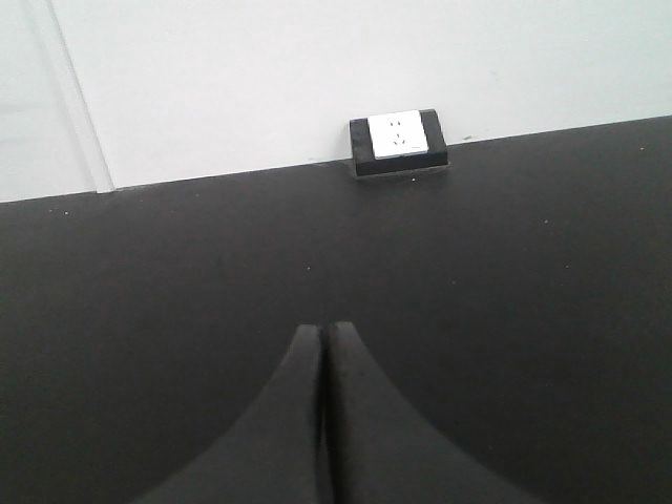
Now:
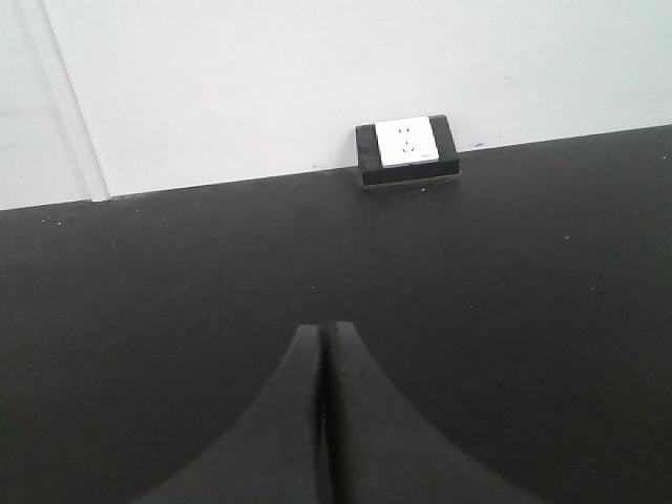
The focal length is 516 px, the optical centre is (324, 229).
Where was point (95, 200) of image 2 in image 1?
[100, 191]
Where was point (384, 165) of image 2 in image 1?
[377, 156]
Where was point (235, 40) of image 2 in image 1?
[234, 38]
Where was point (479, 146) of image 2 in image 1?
[467, 139]
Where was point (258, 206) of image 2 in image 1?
[257, 196]
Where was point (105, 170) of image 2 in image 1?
[110, 163]
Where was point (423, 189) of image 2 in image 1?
[413, 179]
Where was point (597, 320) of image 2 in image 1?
[570, 295]
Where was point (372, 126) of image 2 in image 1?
[365, 120]
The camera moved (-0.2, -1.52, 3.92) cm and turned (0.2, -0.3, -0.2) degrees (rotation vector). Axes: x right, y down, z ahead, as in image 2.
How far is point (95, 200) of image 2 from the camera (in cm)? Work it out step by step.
Match in image 1: (100, 191)
Lens distortion: small
Corrected for the turn = (100, 191) rotated by (-0.2, 0.3, 0.2) degrees = (103, 192)
Parallax in x = 103 - 95 = 8 px, too small to triangulate
Depth by eye ≈ 85.8 cm
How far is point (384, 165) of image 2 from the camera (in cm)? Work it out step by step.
Match in image 1: (377, 156)
Lens distortion: small
Corrected for the turn = (377, 156) rotated by (-0.2, 0.3, 0.2) degrees = (380, 158)
Parallax in y = 158 - 165 = -7 px, too small to triangulate
Depth by eye ≈ 77.5 cm
